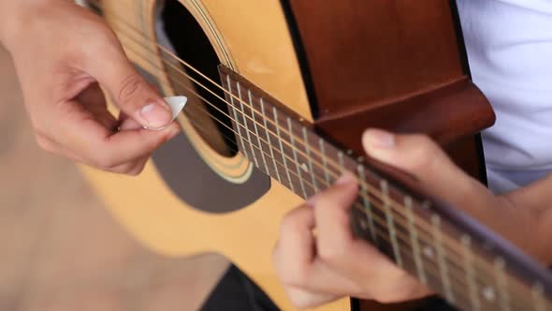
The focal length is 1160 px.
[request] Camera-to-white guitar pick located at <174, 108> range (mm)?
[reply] That's 644 mm.
